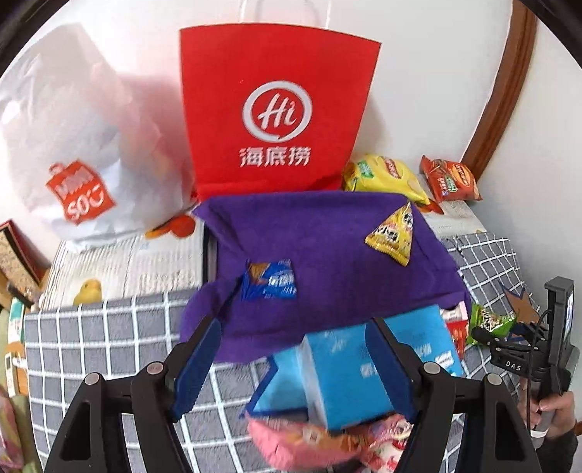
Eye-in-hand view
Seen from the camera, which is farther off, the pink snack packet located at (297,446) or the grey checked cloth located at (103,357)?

the grey checked cloth

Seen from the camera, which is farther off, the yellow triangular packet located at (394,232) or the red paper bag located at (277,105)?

the yellow triangular packet

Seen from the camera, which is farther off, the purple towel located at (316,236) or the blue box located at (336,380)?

the purple towel

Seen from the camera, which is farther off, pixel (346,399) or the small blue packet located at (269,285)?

the small blue packet located at (269,285)

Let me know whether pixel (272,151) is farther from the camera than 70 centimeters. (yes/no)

no

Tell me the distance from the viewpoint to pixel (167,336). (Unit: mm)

approximately 214 millimeters

